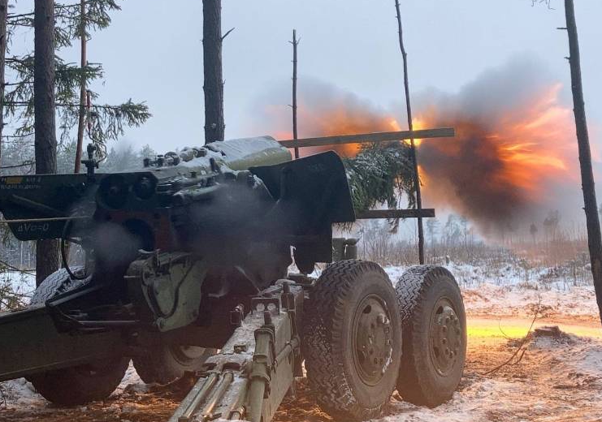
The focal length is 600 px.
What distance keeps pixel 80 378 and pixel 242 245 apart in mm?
2323

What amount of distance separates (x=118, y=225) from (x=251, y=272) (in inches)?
49.5

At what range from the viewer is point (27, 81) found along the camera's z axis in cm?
1219

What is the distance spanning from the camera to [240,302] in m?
5.47

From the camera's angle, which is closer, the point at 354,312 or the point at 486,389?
the point at 354,312

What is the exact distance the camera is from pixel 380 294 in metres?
5.48

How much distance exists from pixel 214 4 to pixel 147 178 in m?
6.78

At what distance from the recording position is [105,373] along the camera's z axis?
6.34 m

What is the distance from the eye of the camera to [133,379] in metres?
7.50

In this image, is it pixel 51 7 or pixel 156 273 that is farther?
pixel 51 7

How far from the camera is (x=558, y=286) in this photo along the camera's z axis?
65.9 feet

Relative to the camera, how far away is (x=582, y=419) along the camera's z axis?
484 centimetres

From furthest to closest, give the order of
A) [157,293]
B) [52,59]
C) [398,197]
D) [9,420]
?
[398,197] → [52,59] → [9,420] → [157,293]

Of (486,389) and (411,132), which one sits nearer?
(486,389)

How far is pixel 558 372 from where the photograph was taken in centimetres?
752

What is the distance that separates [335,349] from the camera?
483cm

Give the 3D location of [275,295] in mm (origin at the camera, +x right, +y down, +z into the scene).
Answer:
(-209, 704, 4984)

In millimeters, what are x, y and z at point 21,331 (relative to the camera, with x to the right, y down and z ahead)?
(-2409, 1040, 5191)

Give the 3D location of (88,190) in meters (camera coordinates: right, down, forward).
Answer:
(-1.92, -0.19, 5.43)

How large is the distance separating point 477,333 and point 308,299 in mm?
7039

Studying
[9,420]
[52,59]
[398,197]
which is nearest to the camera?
[9,420]

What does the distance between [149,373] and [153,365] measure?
15 cm

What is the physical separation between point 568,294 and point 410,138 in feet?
26.8
